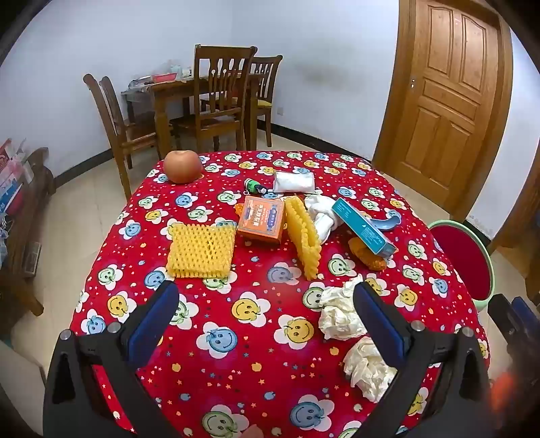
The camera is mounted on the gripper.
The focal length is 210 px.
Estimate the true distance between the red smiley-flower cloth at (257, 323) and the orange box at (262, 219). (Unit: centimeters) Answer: About 11.2 centimeters
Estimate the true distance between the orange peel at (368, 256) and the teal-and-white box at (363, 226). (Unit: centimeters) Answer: About 3.9 centimeters
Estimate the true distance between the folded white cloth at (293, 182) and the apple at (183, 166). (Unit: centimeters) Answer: About 19.9 centimeters
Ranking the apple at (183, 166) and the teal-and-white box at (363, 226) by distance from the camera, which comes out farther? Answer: The apple
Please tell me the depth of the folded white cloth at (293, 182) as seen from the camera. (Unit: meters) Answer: About 0.338 meters
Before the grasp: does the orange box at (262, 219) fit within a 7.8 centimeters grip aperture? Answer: Yes
